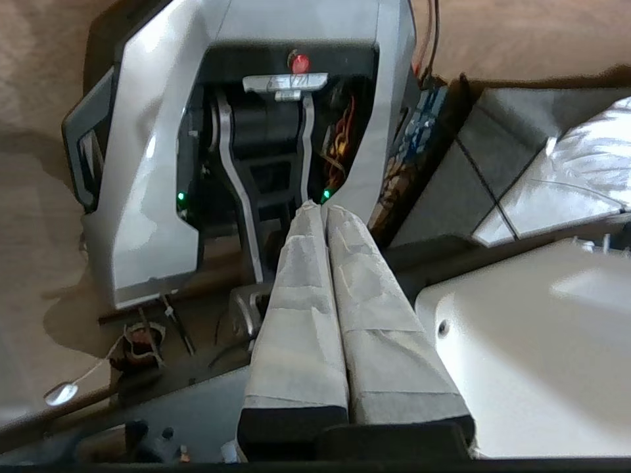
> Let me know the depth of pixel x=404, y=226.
141 cm
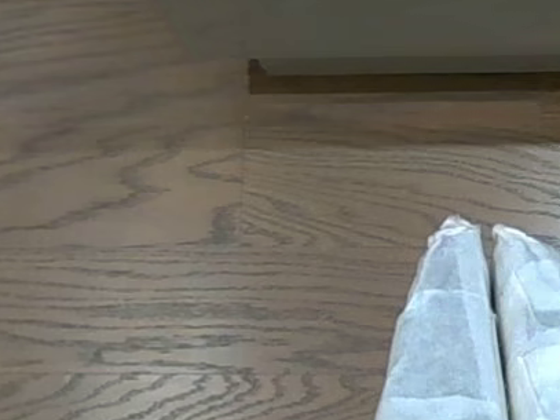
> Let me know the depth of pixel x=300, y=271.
91 cm
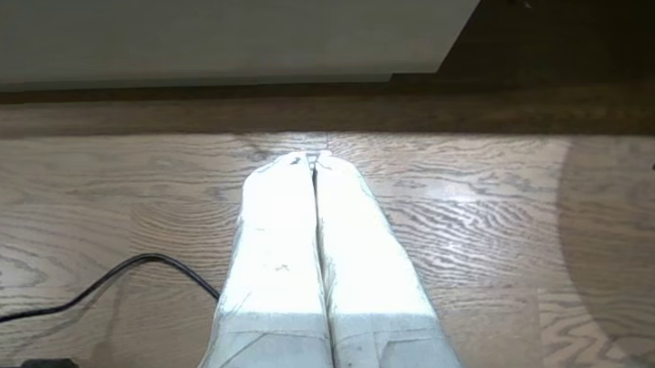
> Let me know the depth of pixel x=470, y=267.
89 cm
